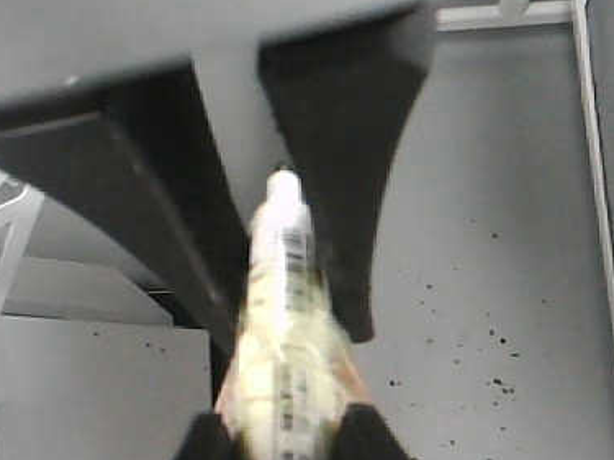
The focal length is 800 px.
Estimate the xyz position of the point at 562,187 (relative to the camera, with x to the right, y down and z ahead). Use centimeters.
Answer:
(35.5, -5.9, 113.1)

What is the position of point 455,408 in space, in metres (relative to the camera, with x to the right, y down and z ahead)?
(0.197, 0.237, 1.064)

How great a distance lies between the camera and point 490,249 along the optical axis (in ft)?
3.684

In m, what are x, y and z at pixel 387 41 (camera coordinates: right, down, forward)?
(0.009, -0.022, 0.095)

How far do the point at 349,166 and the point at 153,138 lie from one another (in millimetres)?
27

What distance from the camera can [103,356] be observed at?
71.2 cm

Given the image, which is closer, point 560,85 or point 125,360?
point 125,360

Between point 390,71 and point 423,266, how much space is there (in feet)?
3.438

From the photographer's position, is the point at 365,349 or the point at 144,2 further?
the point at 365,349

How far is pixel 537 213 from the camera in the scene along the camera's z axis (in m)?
1.127

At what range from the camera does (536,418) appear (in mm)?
1049

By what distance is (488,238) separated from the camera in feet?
3.702

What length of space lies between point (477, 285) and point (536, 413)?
185mm

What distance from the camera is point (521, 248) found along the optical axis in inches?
43.98

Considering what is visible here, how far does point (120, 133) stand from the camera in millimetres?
101

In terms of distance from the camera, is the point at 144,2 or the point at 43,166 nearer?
the point at 144,2

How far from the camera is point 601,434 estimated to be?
1035 mm

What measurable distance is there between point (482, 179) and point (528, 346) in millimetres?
244

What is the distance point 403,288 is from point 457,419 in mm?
191

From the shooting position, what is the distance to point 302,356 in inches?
4.62

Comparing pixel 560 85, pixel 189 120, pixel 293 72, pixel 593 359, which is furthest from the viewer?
pixel 560 85

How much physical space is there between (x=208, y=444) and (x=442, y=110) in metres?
1.127

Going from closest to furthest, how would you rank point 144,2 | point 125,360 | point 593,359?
point 144,2
point 125,360
point 593,359
